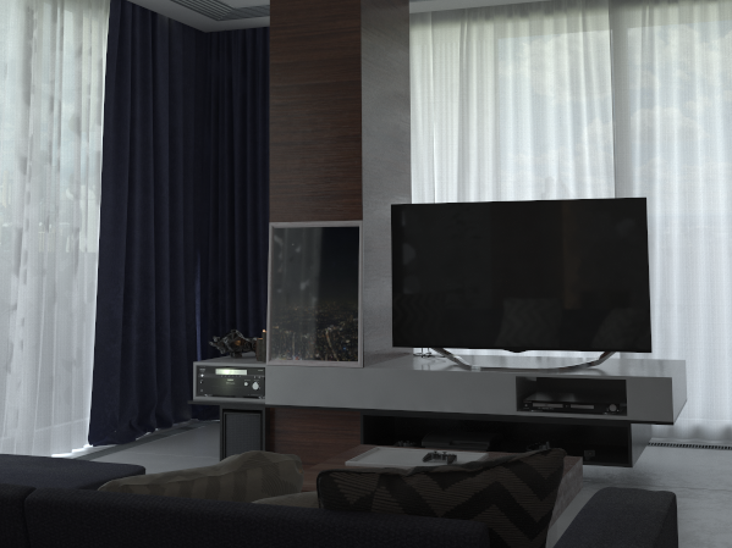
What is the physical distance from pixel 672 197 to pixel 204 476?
4727mm

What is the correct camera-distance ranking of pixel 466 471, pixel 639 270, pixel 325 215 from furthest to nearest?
pixel 325 215, pixel 639 270, pixel 466 471

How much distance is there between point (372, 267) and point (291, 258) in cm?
40

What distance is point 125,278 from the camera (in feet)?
20.9

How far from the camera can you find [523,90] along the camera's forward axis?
6.52 m

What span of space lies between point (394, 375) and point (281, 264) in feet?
2.60

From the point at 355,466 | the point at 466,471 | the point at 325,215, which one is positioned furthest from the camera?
the point at 325,215

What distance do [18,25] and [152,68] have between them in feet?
4.20

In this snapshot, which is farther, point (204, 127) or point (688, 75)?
point (204, 127)

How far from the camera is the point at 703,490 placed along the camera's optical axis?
4.88 m

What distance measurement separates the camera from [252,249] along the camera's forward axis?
6995 mm

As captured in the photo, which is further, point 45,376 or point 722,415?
point 722,415

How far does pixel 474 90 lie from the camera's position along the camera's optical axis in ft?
21.7

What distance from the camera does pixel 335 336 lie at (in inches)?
207

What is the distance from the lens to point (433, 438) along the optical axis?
512cm

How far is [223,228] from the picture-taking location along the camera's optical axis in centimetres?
708

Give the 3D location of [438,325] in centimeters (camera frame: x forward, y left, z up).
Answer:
(528, -35, -24)

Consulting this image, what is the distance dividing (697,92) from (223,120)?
3.00 meters

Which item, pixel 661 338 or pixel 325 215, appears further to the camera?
pixel 661 338

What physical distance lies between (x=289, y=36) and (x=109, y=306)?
192cm

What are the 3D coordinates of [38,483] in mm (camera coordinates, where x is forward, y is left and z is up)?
(3484, 1033, -657)

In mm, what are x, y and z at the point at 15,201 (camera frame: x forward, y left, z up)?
(5344, 1746, 358)

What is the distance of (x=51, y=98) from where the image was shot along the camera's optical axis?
220 inches
